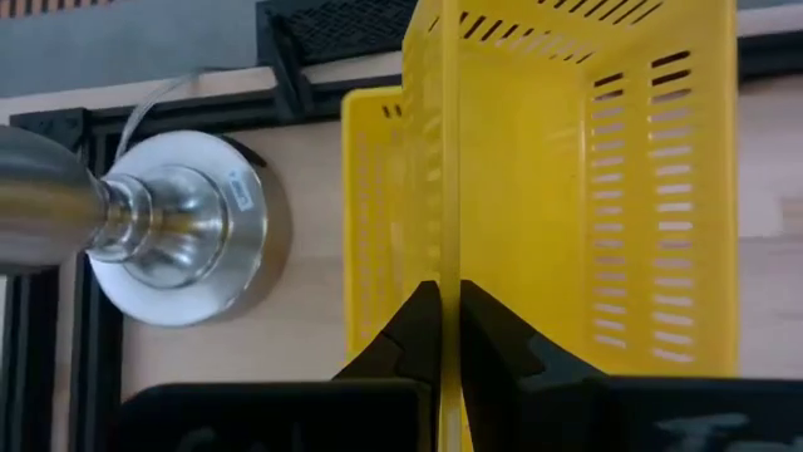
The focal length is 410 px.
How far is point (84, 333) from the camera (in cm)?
28.3
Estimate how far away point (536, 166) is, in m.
0.181
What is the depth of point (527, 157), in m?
0.180
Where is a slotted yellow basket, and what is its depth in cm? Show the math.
Pixel: (577, 176)
Opposite edges: (345, 188), (735, 188)
Span in pixels = 735 − 345 = 390 px
Actual span ≈ 17.4 cm
Depth = focal length × actual span ÷ span in pixels = 410 × 17.4 ÷ 390 = 18.3 cm
